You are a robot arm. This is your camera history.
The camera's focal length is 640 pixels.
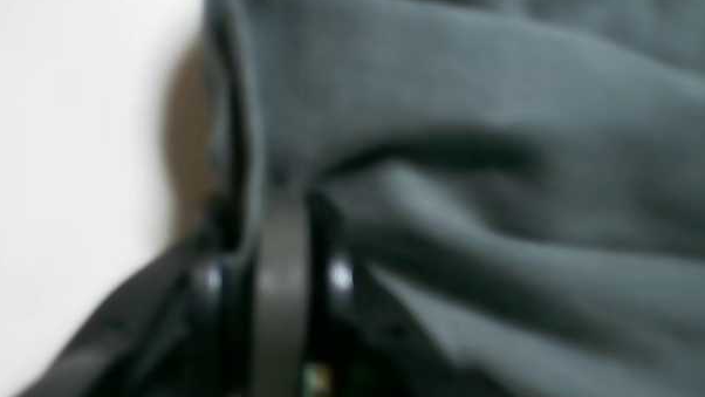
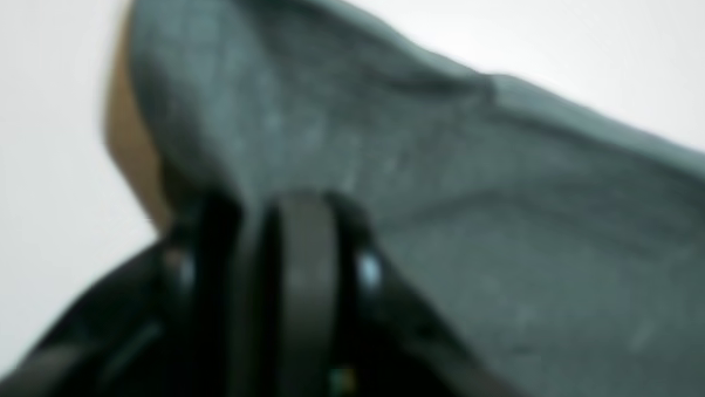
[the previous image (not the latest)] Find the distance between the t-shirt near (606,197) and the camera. 12.2 centimetres.
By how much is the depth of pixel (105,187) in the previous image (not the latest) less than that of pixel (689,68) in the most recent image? 3.2 centimetres.
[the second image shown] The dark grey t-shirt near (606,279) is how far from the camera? 13.6 centimetres.
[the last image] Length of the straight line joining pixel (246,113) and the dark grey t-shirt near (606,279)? 8.0 centimetres.
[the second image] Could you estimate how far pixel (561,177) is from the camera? 13.7 centimetres.
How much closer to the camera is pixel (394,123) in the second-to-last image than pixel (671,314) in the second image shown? 2.1 centimetres.
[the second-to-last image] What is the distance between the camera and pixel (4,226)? 11.3 centimetres.
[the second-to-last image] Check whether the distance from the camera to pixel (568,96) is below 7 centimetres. No.
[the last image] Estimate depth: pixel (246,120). 12.7 centimetres.
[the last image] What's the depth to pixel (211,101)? 12.5 centimetres.
